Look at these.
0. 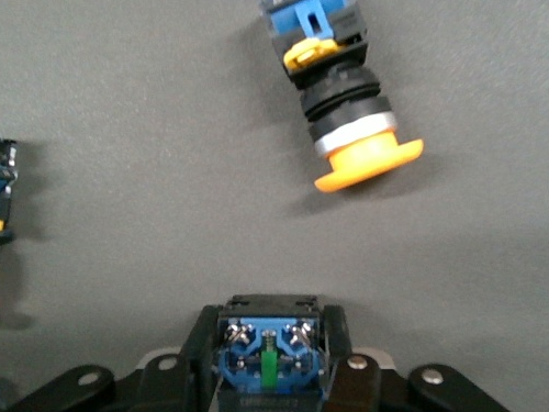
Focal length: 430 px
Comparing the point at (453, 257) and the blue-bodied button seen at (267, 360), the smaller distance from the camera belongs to the blue-bodied button seen at (267, 360).
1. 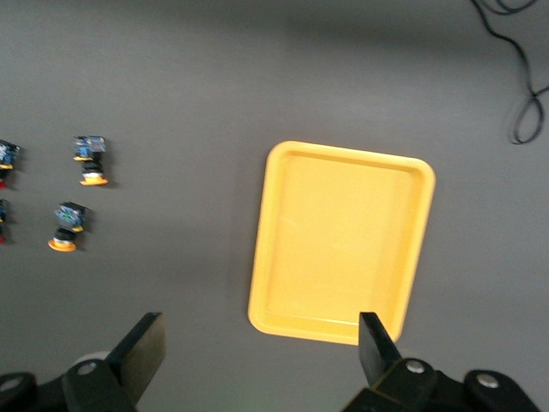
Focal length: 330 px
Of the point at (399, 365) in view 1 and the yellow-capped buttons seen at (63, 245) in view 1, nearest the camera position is the point at (399, 365) in view 1.
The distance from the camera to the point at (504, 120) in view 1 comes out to 53.0 cm.
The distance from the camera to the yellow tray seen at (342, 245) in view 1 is 57.6 cm.
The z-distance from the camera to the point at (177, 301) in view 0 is 17.8 cm.
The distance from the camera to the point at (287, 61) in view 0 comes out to 13.3 cm.
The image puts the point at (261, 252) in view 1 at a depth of 56.1 cm.
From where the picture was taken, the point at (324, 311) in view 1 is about 60.3 cm away.
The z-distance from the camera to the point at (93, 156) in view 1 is 53.3 cm.
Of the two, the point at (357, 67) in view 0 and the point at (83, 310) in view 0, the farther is the point at (83, 310) in view 0.
